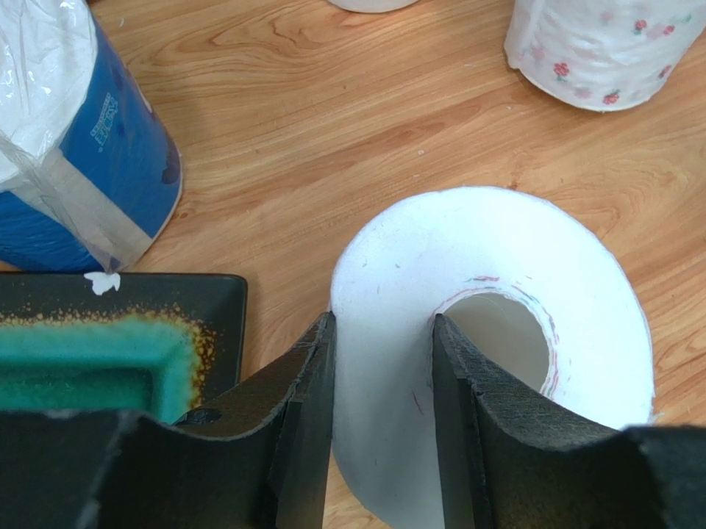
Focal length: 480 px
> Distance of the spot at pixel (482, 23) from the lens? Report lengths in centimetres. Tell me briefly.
32.3 cm or so.
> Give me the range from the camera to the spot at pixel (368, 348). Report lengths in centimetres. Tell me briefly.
Estimated at 13.8 cm.
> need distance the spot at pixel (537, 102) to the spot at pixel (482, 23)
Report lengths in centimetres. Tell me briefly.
Around 7.0 cm.
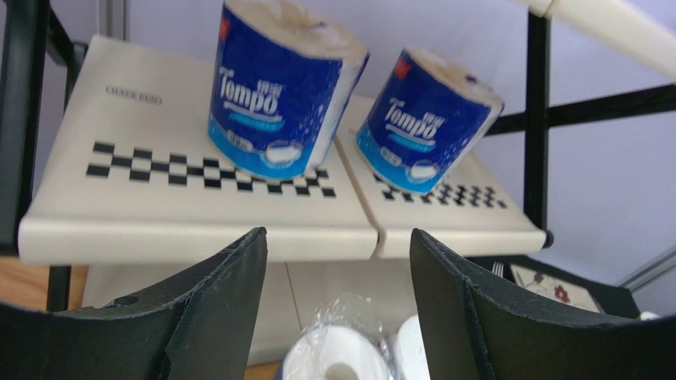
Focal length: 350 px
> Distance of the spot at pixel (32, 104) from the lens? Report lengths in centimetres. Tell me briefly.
19.5 cm or so.
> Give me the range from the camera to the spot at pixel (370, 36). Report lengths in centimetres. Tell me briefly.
Estimated at 54.8 cm.
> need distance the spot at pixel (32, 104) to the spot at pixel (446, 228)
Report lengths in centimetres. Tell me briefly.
Around 32.1 cm.
